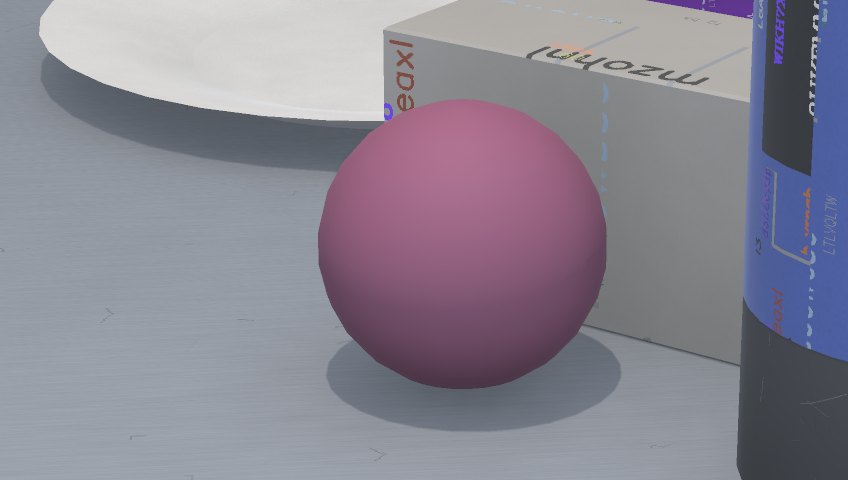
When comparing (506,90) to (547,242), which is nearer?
(547,242)

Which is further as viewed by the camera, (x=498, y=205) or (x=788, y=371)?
(x=498, y=205)

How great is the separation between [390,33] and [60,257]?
11.1 cm

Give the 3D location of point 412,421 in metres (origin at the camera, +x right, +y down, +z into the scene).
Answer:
(-0.003, 0.041, 0.601)

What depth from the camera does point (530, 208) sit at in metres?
0.583

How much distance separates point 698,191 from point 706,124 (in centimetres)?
1.7

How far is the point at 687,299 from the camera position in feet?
2.072

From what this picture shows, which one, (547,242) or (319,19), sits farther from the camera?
(319,19)

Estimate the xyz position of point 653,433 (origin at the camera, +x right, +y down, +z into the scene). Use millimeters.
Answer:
(51, 43, 594)

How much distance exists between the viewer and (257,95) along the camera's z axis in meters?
0.820

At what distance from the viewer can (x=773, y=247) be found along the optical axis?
540 mm

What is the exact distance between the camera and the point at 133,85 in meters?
0.789

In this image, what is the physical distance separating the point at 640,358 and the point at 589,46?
7.7cm

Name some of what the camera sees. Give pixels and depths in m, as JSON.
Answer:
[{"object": "ball", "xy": [462, 244], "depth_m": 0.579}]

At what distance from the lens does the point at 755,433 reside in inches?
22.01

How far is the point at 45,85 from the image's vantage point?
0.845m

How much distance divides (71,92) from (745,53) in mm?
274

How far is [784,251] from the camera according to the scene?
0.536 metres
